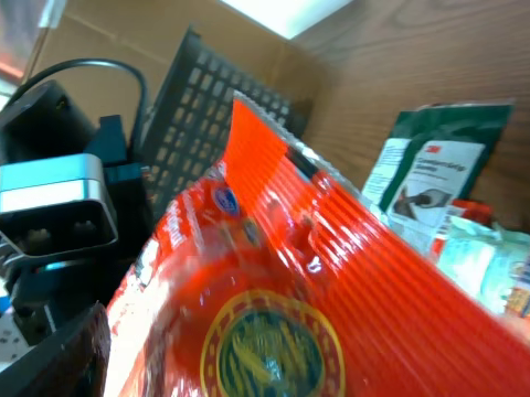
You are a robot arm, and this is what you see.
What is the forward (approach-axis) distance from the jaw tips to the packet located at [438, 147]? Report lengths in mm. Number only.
274
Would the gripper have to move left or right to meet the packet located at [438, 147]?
right
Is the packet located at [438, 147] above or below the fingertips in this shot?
above
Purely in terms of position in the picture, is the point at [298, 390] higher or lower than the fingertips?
lower
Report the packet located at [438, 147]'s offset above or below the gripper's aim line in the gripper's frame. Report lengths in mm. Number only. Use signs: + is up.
-31
